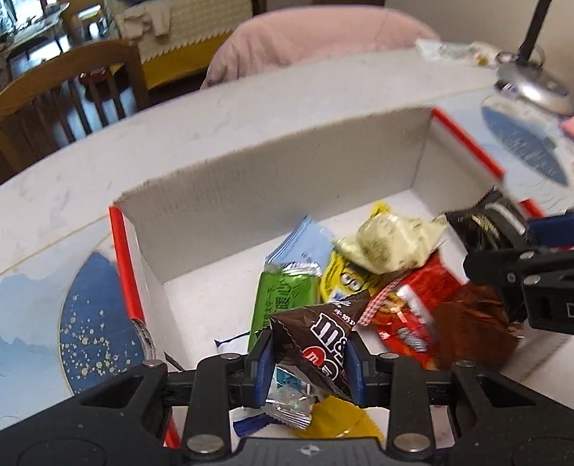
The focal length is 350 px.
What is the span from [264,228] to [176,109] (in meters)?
0.28

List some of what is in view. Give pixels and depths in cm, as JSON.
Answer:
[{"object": "black packet", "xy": [488, 224], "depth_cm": 16.1}, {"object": "open white cardboard box", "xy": [276, 177], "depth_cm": 27.5}, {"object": "desk lamp", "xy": [535, 83], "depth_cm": 49.7}, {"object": "red packet", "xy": [412, 314], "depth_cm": 23.9}, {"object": "green bar", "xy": [283, 300], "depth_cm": 25.0}, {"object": "yellow packet", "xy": [346, 276], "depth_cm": 27.4}]

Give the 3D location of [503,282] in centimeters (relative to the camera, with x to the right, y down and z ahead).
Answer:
(10.1, 2.2, 14.2)

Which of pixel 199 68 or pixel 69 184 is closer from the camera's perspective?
pixel 69 184

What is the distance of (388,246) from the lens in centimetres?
24.7

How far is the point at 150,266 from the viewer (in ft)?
0.91

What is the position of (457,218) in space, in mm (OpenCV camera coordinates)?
(90, -9, 173)

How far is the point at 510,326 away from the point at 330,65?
0.50m

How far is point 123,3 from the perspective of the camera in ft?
5.78

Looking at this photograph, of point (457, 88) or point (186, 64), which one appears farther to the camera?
point (186, 64)

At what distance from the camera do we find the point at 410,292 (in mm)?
248

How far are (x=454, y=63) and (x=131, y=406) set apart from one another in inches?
28.23

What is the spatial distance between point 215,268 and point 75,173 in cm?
26.5

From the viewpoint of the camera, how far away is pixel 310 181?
0.29 meters

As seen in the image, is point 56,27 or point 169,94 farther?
point 56,27

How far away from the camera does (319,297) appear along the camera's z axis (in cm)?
25.7

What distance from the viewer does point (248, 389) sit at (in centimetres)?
9.7

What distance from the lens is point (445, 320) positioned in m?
0.20
